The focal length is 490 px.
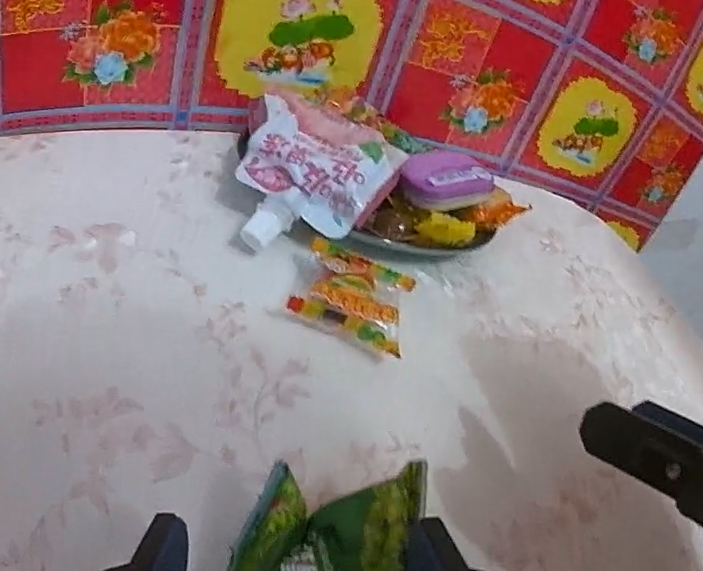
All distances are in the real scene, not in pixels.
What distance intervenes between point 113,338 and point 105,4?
24.3 cm

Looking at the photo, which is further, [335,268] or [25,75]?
[25,75]

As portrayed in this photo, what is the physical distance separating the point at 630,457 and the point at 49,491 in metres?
0.190

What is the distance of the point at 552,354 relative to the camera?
0.854 feet

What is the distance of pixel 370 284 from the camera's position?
0.218 meters

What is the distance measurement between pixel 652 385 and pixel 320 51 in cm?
32.5

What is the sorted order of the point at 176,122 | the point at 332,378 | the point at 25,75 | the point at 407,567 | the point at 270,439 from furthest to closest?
the point at 176,122, the point at 25,75, the point at 332,378, the point at 270,439, the point at 407,567

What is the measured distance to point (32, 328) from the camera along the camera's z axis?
0.552 feet

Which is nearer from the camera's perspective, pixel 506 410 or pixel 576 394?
pixel 506 410

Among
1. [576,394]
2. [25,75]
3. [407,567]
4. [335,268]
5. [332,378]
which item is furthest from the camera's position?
[25,75]

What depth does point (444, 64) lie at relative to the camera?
0.367m

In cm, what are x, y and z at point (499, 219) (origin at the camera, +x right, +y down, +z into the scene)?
(9.3, -4.5, 29.8)

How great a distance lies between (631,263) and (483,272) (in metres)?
0.199

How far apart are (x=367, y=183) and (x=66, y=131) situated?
0.222 metres

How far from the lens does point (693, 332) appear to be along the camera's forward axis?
0.351 meters

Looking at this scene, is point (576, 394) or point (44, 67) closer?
point (576, 394)

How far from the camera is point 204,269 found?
0.223 metres

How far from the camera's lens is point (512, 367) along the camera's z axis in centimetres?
24.0

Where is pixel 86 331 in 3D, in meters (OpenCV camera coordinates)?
(-0.107, 0.015, 0.176)

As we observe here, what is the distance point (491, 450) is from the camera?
0.194 meters

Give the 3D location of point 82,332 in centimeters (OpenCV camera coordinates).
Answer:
(-10.8, 1.5, 17.5)

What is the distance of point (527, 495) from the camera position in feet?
0.597

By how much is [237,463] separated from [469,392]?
4.46 inches
